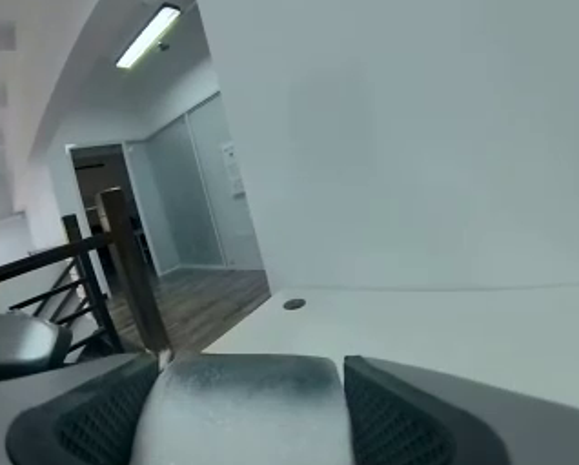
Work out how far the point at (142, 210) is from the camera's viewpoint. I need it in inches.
175.8 in
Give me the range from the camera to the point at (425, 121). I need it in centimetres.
53.1 cm
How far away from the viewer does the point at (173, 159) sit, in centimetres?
419.9 cm
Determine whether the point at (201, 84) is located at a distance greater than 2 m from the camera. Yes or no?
Yes
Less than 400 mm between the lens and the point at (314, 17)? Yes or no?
No
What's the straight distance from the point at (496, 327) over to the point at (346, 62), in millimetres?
619 mm
